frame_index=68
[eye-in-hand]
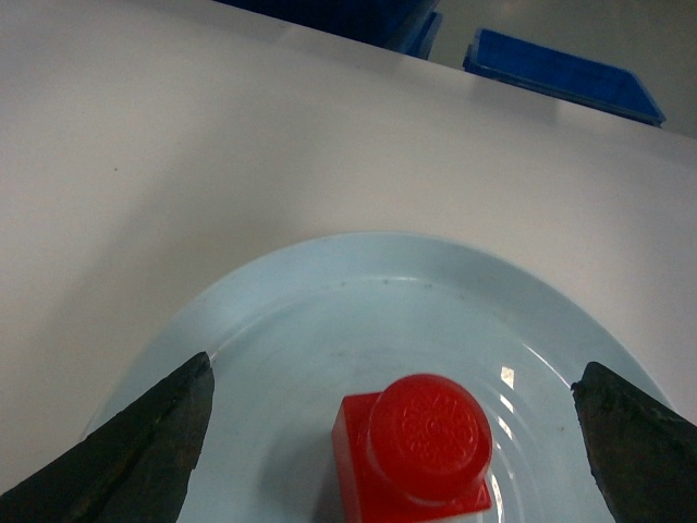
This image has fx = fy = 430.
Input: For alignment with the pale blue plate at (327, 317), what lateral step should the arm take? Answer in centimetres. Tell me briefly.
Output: Something like 2 cm left.
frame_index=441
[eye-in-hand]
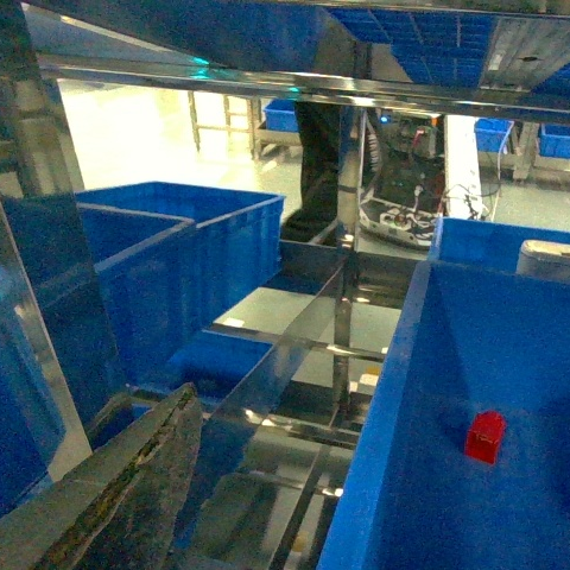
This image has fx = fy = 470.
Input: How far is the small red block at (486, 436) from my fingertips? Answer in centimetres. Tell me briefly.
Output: I estimate 42 cm.
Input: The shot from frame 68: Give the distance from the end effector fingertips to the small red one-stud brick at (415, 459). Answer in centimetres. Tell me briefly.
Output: Close to 2 cm.
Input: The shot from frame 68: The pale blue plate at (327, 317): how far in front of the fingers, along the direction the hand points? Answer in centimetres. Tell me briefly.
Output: Roughly 6 cm.
